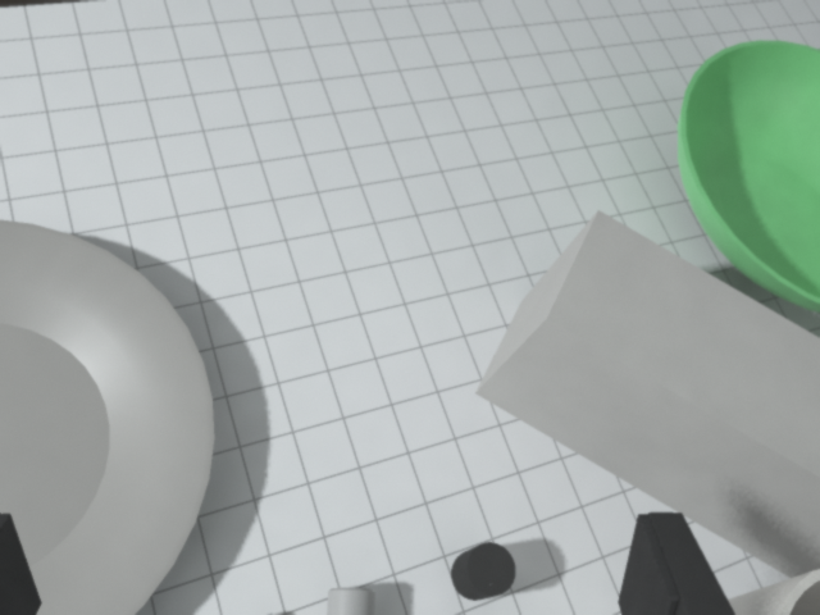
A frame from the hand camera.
Prompt: Is the block at 673,390 sitting left or right of the fingertips?
Response: right

Prompt: Current distance from fingertips to the bowl at 757,162?
Response: 43.8cm

Prompt: What's the distance between the gripper's fingertips and the cap at 483,572?
Response: 20.4cm

